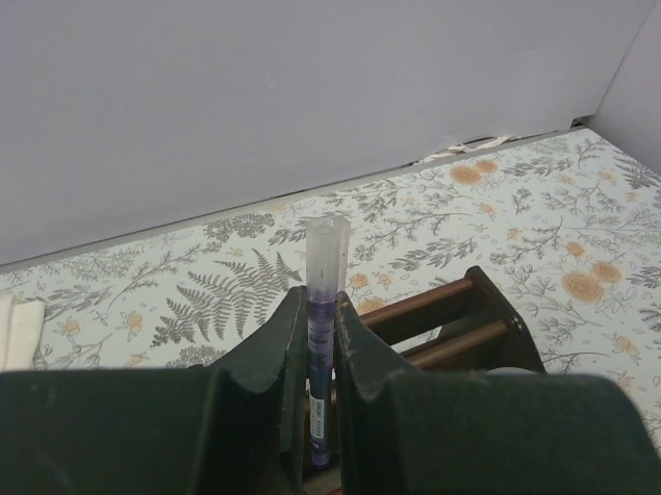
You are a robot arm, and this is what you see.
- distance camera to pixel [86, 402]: 0.03 metres
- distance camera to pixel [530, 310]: 0.41 metres
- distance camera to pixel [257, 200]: 0.53 metres
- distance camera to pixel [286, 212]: 0.49 metres
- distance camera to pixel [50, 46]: 0.33 metres
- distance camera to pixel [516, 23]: 0.50 metres
